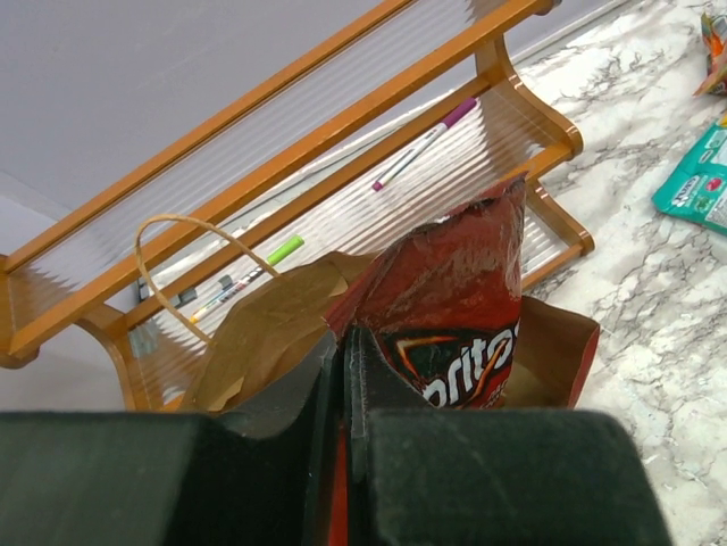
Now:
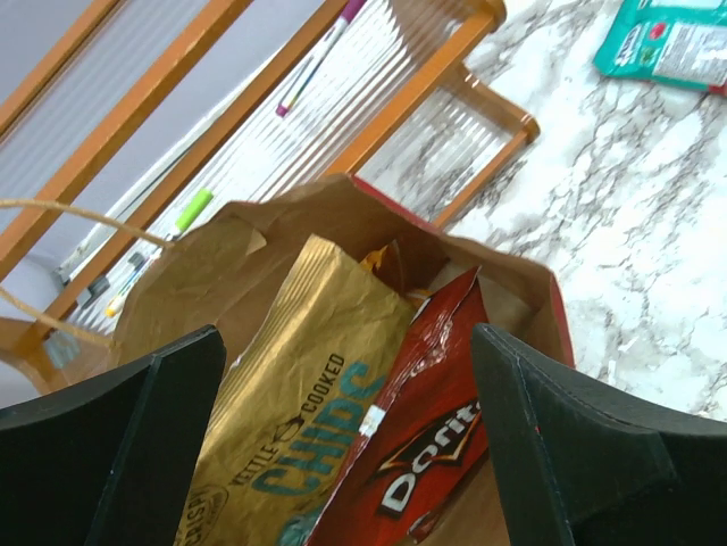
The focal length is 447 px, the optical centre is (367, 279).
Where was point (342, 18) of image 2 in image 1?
[443, 123]
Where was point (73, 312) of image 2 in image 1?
[159, 312]
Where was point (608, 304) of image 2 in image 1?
[634, 416]
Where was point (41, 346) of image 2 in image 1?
[126, 335]
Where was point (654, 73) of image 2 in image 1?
[707, 219]
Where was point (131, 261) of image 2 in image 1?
[220, 281]
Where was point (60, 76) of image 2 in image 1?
[224, 131]
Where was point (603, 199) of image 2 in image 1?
[643, 320]
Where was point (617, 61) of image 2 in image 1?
[674, 202]
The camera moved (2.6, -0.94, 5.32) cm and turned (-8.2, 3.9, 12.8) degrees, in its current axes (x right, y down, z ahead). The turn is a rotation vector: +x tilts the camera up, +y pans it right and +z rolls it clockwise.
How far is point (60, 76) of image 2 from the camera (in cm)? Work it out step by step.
Match in image 1: (224, 131)
Lens distortion: small
Without the rotation = (224, 131) rotated by (8.2, -3.9, -12.8) degrees = (141, 94)
Parallax in x = 141 - 60 = 81 px
Pixels from centre = 141 - 367 = -226 px
Depth = (focal length · move right - pixels from centre · move ahead) / parallax = (447 · 2.6 - (-226) · 5.32) / 81 = (1162.2 - (-1202.32)) / 81 = 2364.52 / 81 = 29.2 cm
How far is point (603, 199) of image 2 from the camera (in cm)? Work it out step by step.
Match in image 1: (643, 320)
Lens distortion: small
Without the rotation = (643, 320) rotated by (8.2, -3.9, -12.8) degrees = (600, 199)
Parallax in x = 600 - 603 = -3 px, too small to triangulate
Depth by eye ≈ 43.7 cm
